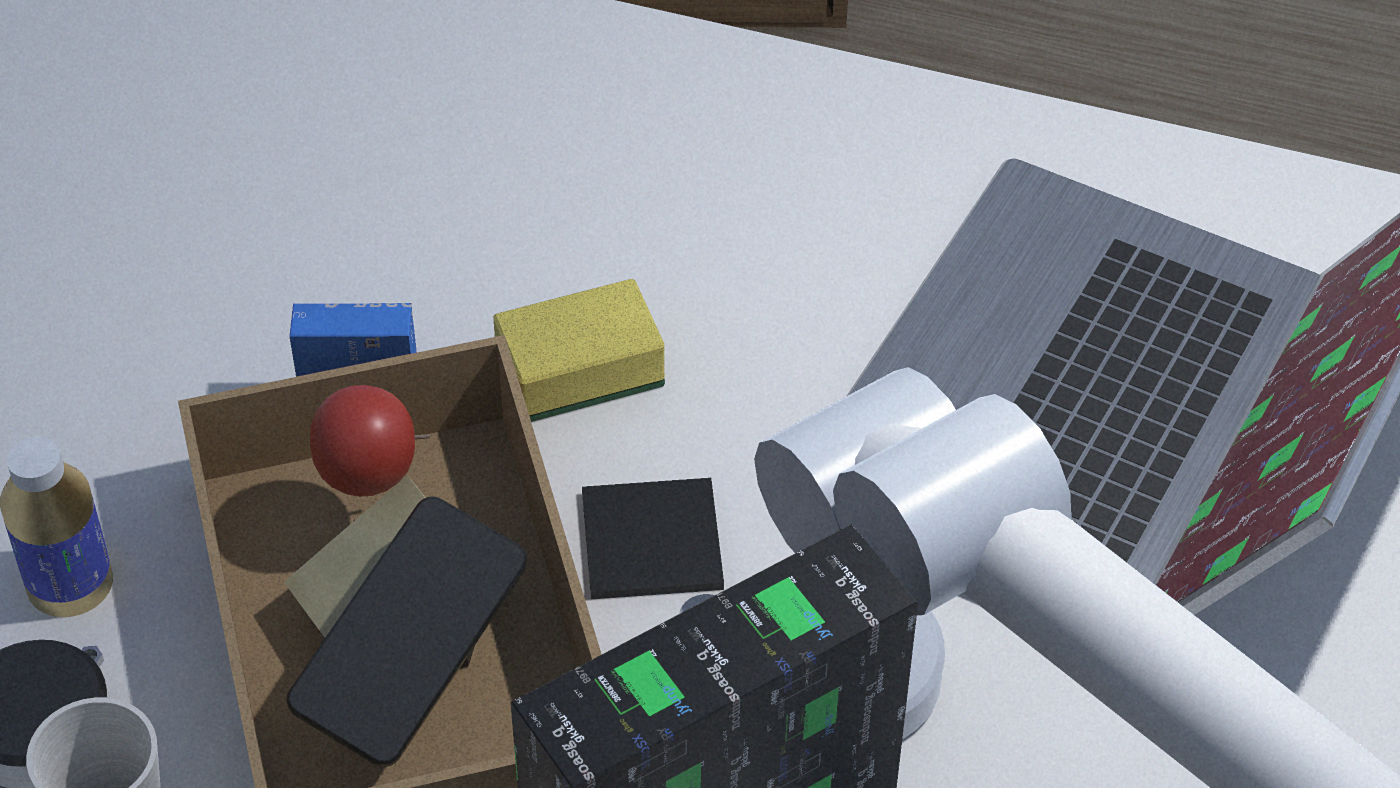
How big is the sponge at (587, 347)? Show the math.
Real size ≈ 9.4 cm
Endpoints: (515, 367), (657, 329)
Apparent size = sqrt((657 - 515)^2 + (367 - 329)^2) = 147 px
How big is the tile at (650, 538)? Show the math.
Real size ≈ 7.9 cm
Endpoints: (586, 543), (717, 533)
Apparent size = sqrt((717 - 586)^2 + (543 - 533)^2) = 131 px
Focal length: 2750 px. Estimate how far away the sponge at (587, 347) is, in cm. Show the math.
Depth = focal length * real size / apparent size = 2750 * 9.4 / 147 = 175.9 cm
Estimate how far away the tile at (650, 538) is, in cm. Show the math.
Depth = focal length * real size / apparent size = 2750 * 7.9 / 131 = 165.8 cm
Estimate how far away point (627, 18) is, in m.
1.967
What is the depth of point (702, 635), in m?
1.278
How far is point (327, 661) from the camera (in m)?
1.524
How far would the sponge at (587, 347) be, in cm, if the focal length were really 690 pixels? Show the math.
Depth = focal length * real size / apparent size = 690 * 9.4 / 147 = 44.1 cm
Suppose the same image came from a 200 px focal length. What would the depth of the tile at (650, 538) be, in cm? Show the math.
Depth = focal length * real size / apparent size = 200 * 7.9 / 131 = 12.1 cm
